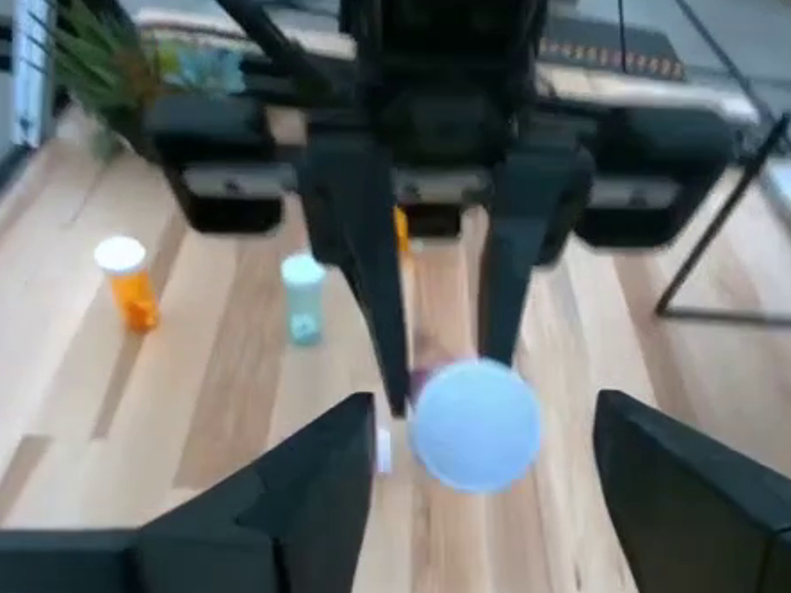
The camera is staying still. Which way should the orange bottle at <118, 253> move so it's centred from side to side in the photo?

right

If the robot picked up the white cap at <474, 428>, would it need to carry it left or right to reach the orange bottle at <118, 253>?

left

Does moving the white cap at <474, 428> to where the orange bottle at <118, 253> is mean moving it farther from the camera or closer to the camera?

farther

